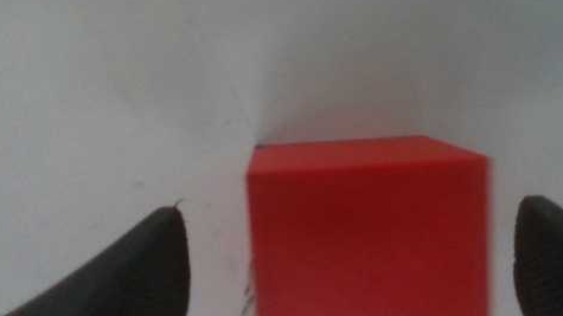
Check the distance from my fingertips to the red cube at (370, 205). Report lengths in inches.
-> 0.3 inches.
